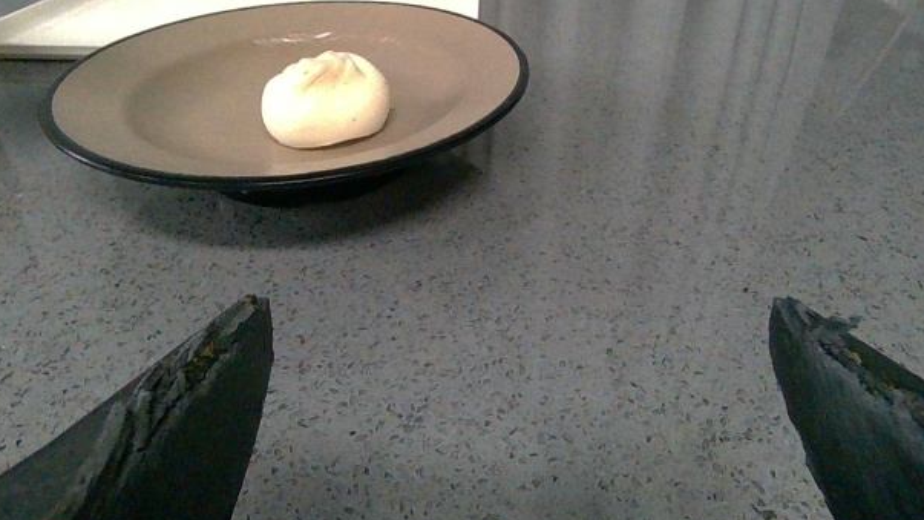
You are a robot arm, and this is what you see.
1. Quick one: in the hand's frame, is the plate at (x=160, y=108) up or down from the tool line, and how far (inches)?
It's 2.2 inches down in the gripper's frame.
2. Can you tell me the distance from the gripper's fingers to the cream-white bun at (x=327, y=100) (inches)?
Approximately 7.6 inches.
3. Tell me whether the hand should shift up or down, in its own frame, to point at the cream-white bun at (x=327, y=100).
Go down.
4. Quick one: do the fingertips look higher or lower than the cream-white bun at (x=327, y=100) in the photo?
The fingertips are lower in the photo.
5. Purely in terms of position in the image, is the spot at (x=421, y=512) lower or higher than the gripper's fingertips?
The spot at (x=421, y=512) is lower in the image.
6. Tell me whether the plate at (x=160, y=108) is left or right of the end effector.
I'm going with left.
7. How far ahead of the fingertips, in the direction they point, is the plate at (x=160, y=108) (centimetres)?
Close to 21.3 centimetres.
